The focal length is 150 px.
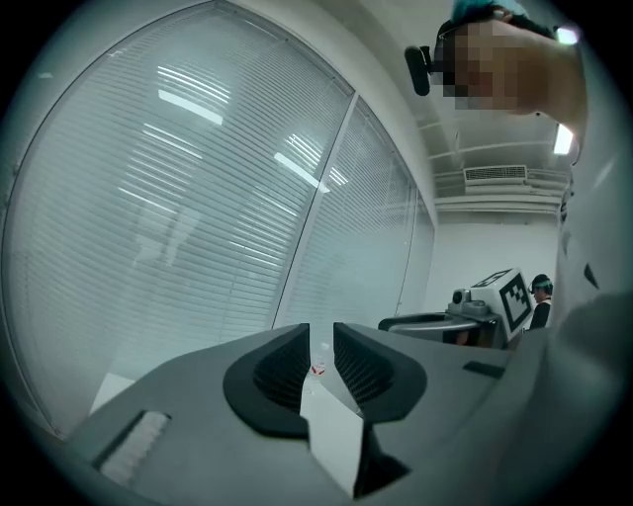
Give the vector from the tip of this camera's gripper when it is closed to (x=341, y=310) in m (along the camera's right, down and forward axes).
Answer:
(0.115, 0.248, 0.626)

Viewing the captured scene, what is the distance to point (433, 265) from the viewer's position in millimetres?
1995

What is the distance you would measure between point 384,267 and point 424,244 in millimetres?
1169

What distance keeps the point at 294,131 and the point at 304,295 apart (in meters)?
0.66

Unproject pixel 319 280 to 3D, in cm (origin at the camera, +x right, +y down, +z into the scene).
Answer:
(0.9, 11.8, 62.9)

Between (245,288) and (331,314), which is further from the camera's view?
(331,314)

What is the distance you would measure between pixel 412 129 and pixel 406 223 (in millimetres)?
1391

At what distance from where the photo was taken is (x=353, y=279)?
77.0 centimetres

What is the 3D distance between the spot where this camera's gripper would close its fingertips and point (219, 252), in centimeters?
40.7

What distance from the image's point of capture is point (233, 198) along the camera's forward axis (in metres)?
0.40

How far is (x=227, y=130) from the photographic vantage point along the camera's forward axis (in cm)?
34.9

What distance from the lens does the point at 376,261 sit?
902 millimetres

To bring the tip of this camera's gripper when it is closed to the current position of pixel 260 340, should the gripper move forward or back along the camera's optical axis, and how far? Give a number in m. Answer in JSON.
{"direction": "back", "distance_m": 0.034}

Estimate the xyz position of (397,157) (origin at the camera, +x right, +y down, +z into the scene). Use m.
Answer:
(0.699, -0.841, 1.096)

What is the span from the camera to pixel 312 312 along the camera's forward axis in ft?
2.02

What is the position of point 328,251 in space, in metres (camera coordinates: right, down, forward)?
(0.048, -0.005, 0.648)

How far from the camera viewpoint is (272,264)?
1.626ft

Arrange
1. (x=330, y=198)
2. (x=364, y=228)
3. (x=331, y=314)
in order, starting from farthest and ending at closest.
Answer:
1. (x=364, y=228)
2. (x=331, y=314)
3. (x=330, y=198)

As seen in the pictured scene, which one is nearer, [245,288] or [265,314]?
[245,288]

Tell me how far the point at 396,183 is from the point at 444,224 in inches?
73.50

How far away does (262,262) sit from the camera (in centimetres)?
47.3

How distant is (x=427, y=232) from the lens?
1.76 meters

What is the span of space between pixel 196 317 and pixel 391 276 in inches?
45.64

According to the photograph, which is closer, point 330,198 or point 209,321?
point 209,321

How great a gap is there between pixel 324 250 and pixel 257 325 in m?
0.39

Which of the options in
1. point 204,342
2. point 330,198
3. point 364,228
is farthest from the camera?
point 364,228

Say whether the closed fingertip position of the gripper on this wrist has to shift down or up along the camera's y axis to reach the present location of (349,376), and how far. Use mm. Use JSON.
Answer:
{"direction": "down", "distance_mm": 32}
